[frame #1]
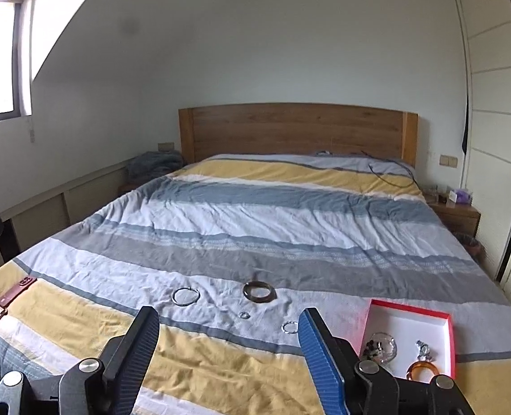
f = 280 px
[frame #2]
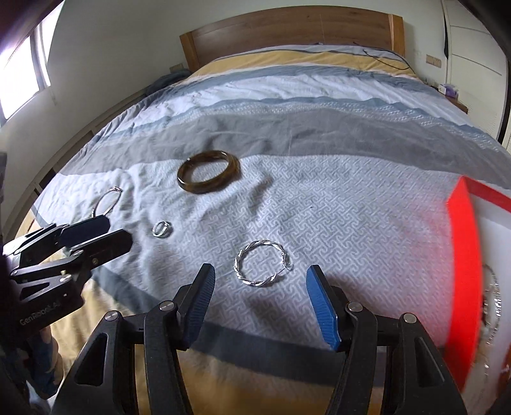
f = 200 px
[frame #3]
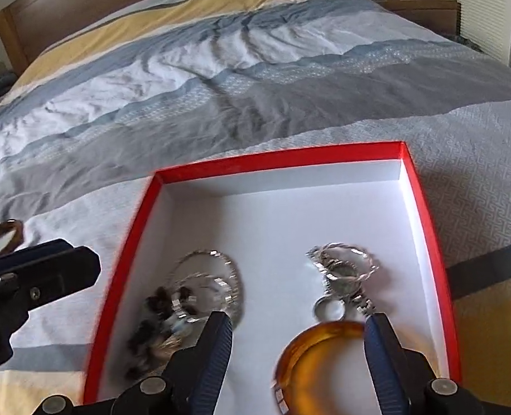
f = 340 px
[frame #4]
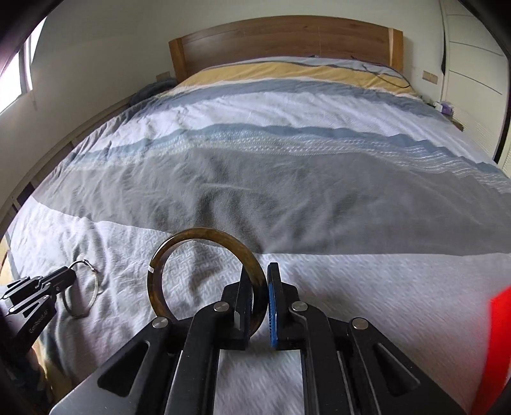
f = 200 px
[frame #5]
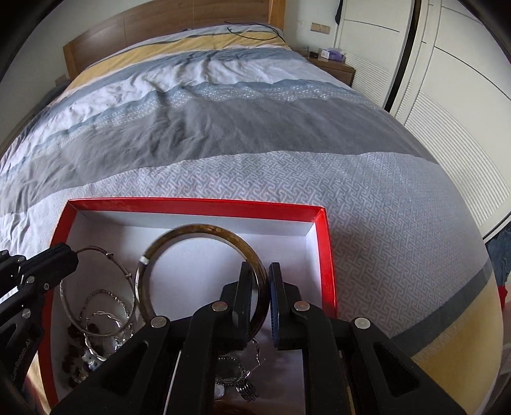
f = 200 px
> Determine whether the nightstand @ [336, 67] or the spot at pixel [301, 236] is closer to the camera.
spot at pixel [301, 236]
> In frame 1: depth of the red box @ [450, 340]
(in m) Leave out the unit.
0.41
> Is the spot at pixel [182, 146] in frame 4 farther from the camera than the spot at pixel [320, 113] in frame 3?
No.
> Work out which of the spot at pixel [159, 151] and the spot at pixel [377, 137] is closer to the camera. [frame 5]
spot at pixel [159, 151]
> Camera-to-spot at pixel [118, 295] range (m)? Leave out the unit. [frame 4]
0.13
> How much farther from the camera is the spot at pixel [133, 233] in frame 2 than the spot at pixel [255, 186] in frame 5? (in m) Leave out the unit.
0.03
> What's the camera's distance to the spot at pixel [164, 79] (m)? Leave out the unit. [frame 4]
1.32
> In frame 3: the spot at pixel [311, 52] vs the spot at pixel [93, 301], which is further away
spot at pixel [311, 52]
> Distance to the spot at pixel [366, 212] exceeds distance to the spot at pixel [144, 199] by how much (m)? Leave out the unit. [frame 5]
0.04
